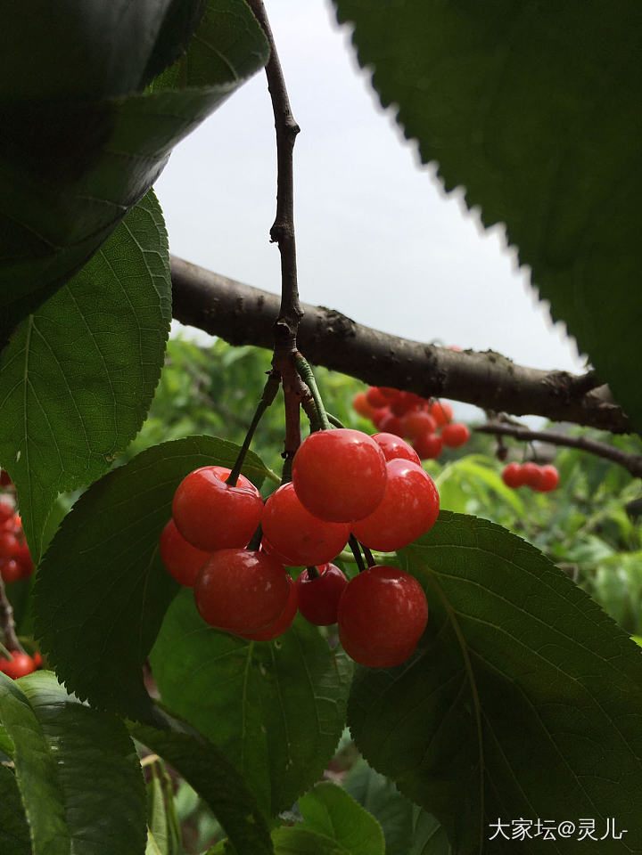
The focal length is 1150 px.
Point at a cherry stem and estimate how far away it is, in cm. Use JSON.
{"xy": [254, 423], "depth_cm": 23.0}
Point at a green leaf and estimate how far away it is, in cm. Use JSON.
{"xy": [117, 573], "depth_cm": 25.8}
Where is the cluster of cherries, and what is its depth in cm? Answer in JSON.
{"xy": [309, 541], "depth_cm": 22.3}
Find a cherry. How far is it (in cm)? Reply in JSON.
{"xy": [382, 616], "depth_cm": 22.9}
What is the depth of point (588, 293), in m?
0.151
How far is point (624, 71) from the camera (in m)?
0.147
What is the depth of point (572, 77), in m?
0.149
